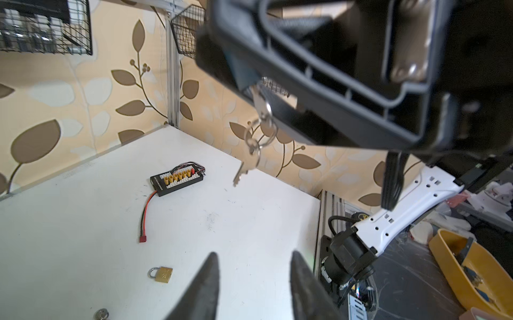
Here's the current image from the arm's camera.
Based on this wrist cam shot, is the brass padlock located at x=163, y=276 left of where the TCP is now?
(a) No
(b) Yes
(b)
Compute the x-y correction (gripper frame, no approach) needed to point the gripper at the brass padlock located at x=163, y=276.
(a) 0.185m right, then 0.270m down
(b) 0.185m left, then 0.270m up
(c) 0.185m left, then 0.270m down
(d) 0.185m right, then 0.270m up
(c)
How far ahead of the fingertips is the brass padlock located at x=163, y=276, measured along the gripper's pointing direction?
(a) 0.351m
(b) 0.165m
(b)
